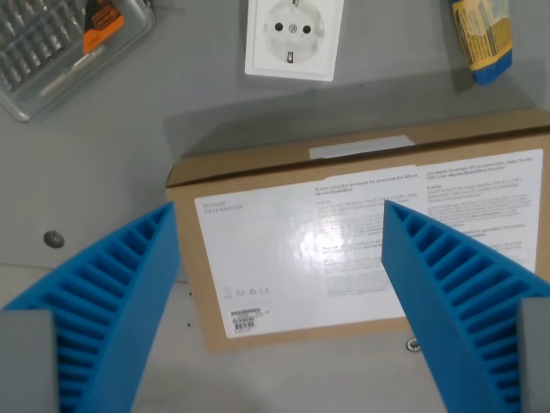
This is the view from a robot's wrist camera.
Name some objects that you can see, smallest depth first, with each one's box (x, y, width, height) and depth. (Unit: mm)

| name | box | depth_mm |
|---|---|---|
| white power socket | [245, 0, 99, 81] | 357 |
| yellow blue packet | [452, 0, 61, 85] | 357 |
| brown cardboard box | [167, 109, 383, 242] | 377 |

